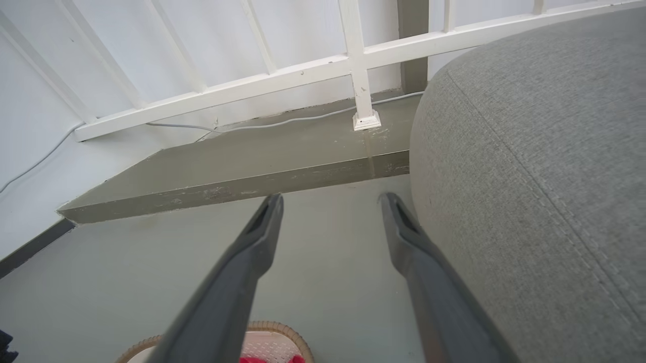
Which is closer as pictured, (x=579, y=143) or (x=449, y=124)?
(x=579, y=143)

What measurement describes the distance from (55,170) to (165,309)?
0.611m

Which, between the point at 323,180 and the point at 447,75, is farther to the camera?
the point at 323,180

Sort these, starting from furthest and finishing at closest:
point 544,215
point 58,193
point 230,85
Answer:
point 58,193 > point 230,85 > point 544,215

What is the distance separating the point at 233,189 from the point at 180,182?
0.168 meters

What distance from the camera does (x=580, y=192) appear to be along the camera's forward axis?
4.82 inches

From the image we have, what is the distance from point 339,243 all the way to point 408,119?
362mm

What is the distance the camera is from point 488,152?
0.591ft

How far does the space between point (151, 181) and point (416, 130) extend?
76.2cm

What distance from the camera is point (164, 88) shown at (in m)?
0.838

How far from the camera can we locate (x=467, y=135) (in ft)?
0.674

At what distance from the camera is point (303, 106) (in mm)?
868

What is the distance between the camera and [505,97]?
0.624 feet

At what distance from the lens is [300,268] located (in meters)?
0.485

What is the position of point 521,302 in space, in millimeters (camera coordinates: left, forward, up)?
(-113, 135, -69)

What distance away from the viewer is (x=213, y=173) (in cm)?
68.1

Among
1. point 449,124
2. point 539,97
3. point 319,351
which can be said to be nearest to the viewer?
point 539,97

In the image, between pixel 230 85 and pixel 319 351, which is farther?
pixel 230 85

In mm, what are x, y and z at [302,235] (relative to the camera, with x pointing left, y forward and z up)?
(42, 540, -121)

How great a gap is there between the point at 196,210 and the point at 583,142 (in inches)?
29.91

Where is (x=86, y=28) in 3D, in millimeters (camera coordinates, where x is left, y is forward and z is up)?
(528, 522, 343)

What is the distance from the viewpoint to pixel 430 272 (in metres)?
0.070

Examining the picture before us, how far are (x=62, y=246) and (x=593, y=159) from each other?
1156mm
